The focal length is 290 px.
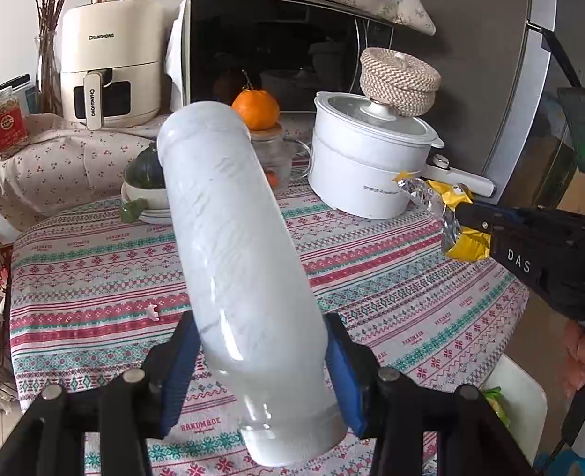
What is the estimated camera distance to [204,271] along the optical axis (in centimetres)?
11.0

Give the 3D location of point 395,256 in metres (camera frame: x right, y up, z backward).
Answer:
(0.176, -0.030, -0.469)

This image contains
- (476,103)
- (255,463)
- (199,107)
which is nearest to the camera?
(199,107)

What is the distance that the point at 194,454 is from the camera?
204 mm

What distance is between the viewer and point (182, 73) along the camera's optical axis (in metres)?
0.434

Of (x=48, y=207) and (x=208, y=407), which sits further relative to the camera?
(x=48, y=207)

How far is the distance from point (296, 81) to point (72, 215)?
50.9 cm

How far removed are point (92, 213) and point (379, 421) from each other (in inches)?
21.06

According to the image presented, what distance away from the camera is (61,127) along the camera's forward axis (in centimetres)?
44.4

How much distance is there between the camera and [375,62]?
1.426 ft

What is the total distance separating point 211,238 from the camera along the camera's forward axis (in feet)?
0.371

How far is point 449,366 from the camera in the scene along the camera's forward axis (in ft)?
1.062

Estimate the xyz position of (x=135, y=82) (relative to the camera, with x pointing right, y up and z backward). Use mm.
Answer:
(-307, 321, -457)

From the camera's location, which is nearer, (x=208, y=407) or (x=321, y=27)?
(x=208, y=407)

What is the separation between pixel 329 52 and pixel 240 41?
194 mm

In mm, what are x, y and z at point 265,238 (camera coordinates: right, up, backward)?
(-11, 0, -117)

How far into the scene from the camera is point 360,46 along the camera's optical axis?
0.508m

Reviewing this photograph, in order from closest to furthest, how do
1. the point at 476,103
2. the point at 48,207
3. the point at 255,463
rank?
the point at 255,463 → the point at 48,207 → the point at 476,103

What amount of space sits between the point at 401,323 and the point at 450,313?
0.320 ft

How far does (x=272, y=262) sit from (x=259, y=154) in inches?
16.15

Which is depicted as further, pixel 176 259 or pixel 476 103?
pixel 476 103

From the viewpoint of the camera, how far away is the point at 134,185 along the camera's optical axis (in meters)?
0.394

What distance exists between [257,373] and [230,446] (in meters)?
0.202
